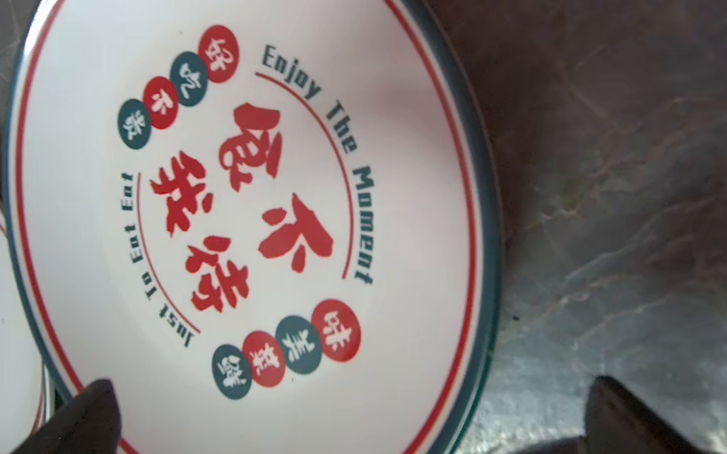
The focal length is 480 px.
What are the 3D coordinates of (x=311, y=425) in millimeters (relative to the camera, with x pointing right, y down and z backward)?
(-18, 59, -170)

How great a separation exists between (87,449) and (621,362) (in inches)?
4.84

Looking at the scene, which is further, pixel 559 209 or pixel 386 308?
pixel 386 308

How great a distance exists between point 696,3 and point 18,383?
0.314 meters

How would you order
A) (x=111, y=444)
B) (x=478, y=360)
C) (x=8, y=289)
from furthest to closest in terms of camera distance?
(x=8, y=289) → (x=478, y=360) → (x=111, y=444)

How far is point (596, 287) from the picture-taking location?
0.426 feet

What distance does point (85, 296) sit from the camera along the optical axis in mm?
204

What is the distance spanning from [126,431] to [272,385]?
69 mm

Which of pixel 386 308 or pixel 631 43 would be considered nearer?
pixel 631 43

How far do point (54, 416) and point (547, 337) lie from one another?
0.116 metres

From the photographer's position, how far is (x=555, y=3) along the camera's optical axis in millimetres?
117

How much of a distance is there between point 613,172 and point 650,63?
0.026 meters

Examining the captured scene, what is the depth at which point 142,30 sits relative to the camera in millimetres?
167

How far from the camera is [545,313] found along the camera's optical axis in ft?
0.451

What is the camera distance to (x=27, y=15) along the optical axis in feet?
0.672

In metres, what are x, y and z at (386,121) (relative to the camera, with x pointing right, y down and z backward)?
(0.006, -0.029, -0.135)

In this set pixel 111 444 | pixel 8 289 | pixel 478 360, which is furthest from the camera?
pixel 8 289

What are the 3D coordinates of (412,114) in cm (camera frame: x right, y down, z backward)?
(1.3, -2.9, -12.7)

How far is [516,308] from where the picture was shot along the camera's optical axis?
0.462 feet

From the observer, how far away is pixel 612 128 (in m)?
0.119

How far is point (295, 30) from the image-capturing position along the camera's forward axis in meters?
0.141

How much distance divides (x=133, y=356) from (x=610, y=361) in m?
0.174
